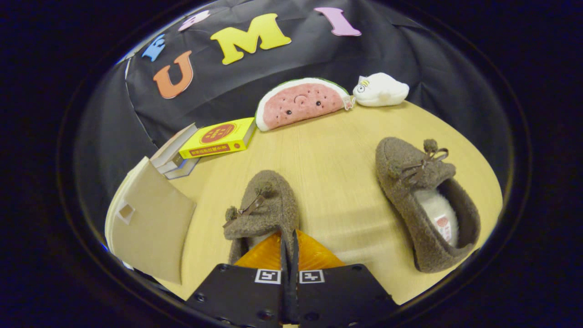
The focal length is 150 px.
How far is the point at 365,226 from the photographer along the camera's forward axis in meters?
0.154

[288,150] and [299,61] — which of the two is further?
[299,61]

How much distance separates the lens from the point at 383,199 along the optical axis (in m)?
0.174

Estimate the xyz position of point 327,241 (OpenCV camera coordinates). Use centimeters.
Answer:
(3.9, 10.6, 15.5)

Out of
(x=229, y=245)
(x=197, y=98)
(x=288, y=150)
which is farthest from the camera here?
(x=197, y=98)

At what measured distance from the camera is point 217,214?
24.3 cm

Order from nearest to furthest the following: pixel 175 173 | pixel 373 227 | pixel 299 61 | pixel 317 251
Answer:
pixel 317 251 < pixel 373 227 < pixel 175 173 < pixel 299 61

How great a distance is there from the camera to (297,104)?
0.392 metres

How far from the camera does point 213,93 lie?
0.595 m

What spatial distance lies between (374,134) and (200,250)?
0.454 m

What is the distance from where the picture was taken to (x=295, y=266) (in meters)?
0.075

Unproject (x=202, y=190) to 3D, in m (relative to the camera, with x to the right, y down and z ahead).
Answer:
(-0.249, 0.073, 0.327)

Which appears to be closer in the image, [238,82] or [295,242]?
[295,242]

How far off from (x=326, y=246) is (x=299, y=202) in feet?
0.296

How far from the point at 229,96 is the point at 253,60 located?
254 millimetres

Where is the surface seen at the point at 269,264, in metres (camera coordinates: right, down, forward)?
(-0.018, 0.077, 0.077)

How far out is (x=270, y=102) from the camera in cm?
39.8

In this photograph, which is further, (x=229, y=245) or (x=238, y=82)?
(x=238, y=82)

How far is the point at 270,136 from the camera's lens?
44.2 centimetres

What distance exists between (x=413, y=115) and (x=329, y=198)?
1.326ft

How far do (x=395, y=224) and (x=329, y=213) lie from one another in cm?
9.4

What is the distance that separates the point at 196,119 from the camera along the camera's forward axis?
684mm

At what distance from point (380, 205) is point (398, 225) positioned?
0.141ft
